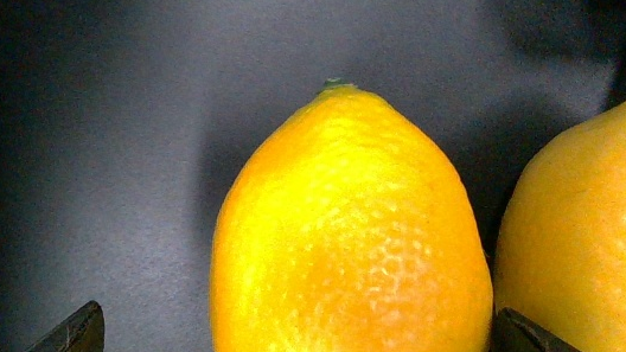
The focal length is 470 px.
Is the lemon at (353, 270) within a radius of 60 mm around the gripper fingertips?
Yes.
